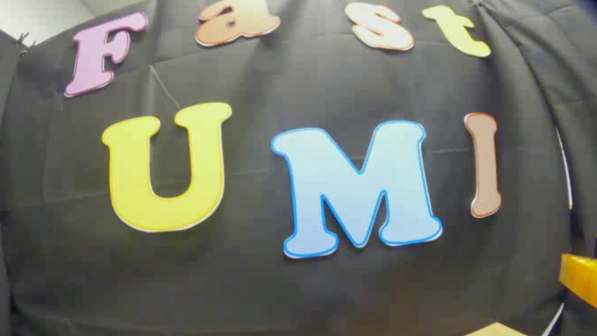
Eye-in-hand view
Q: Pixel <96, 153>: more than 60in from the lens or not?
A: No
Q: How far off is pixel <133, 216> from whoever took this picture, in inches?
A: 24.7in
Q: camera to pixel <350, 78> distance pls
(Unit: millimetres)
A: 781mm
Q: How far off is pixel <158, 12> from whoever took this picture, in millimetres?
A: 870mm
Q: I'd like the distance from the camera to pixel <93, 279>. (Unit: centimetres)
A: 55.8cm
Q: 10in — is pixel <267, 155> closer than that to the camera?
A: No
